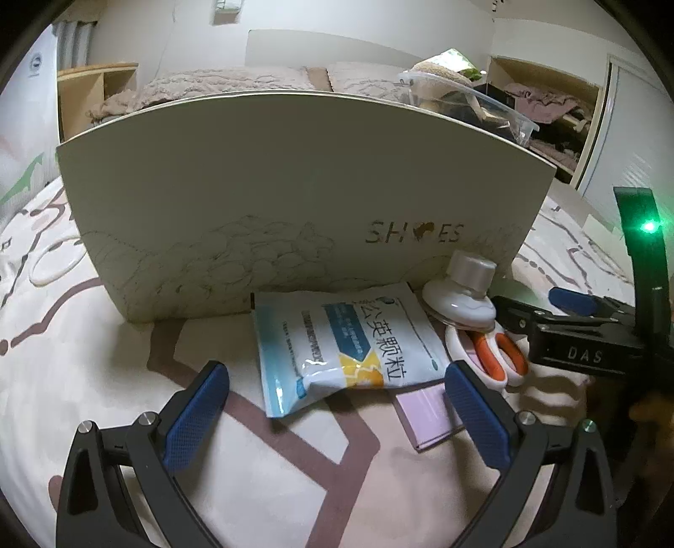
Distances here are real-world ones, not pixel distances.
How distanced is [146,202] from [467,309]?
6.51 inches

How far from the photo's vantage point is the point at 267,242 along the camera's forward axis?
116mm

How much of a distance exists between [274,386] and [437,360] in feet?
0.264

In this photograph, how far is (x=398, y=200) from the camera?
0.117 m

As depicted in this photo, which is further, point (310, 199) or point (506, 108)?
point (506, 108)

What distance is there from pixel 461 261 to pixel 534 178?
0.089 meters

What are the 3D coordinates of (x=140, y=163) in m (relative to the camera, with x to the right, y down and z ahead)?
(-0.076, -0.049, 0.072)

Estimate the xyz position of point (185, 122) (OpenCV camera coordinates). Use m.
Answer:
(-0.054, -0.060, 0.068)

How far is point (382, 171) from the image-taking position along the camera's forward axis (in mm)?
105

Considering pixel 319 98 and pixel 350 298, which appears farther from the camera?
pixel 350 298

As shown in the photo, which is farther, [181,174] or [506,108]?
[506,108]

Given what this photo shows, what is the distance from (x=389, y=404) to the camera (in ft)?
0.360

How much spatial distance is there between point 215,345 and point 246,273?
0.041m

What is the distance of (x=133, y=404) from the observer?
88 millimetres

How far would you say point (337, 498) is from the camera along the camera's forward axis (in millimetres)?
76

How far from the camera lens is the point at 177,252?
10.5 centimetres

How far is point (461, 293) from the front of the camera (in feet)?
0.442
